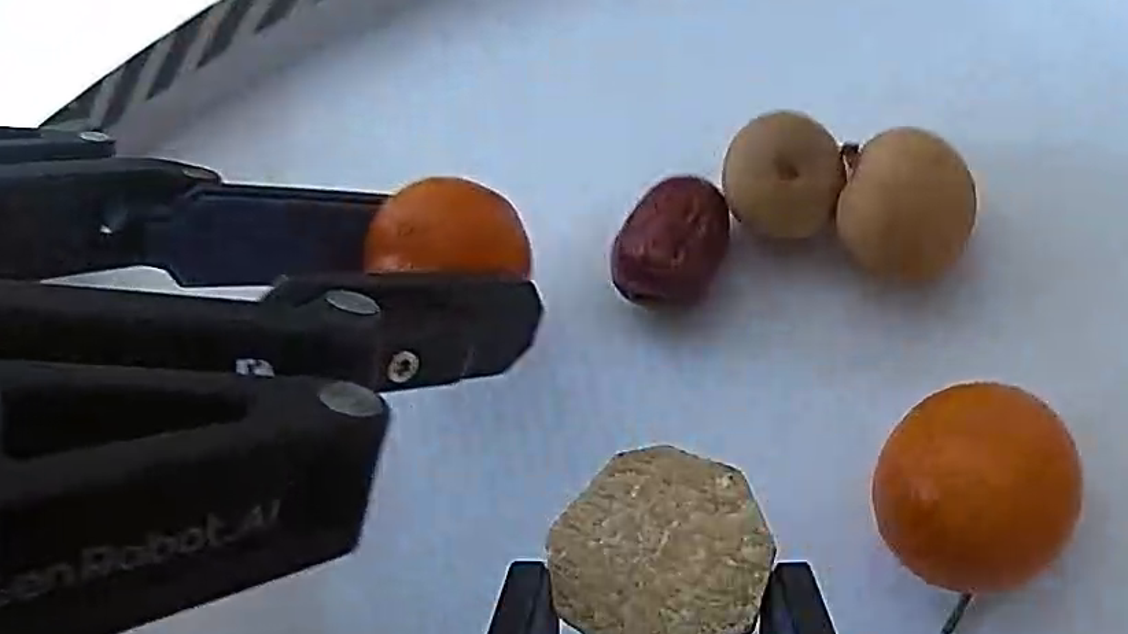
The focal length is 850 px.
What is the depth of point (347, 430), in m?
0.08
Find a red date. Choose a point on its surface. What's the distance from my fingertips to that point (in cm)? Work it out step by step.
Where the fingertips would meet: pixel (650, 609), depth ≈ 12.9 cm
Red date: pixel (671, 247), depth ≈ 15.7 cm
Ahead = object depth − fingertip depth = 15.7 − 12.9 = 2.8 cm
Right of the fingertips ≈ 0.4 cm
Down from the fingertips ≈ -6.0 cm
Distance = √(ahead² + right² + down²) = √(2.8² + 0.4² + (-6.0)²) = 6.6 cm
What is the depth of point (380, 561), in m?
0.17
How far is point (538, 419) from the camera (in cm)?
17.0
